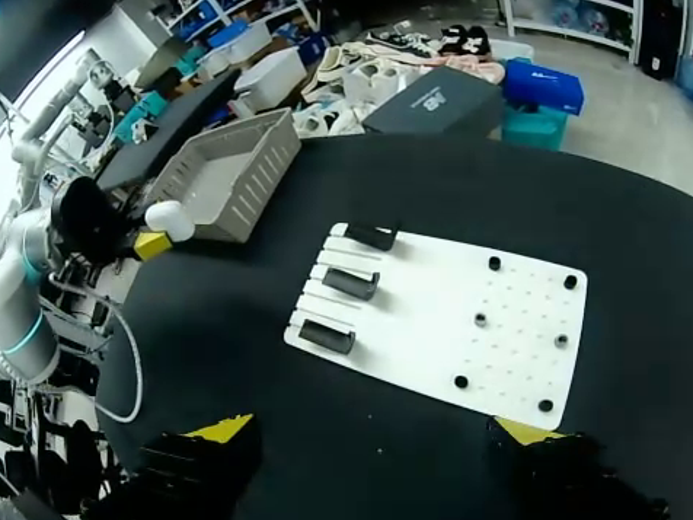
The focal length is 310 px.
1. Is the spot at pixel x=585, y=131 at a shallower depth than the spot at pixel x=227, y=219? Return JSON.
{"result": false}
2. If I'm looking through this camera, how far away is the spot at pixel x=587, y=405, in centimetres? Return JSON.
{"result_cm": 18.7}
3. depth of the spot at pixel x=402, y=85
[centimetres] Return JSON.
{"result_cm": 76.0}
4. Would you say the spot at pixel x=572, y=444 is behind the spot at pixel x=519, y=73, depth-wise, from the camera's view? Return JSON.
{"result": false}
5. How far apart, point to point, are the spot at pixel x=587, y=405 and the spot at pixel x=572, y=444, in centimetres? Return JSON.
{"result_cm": 21.3}
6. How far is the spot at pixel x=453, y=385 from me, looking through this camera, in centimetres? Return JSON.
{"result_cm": 24.4}
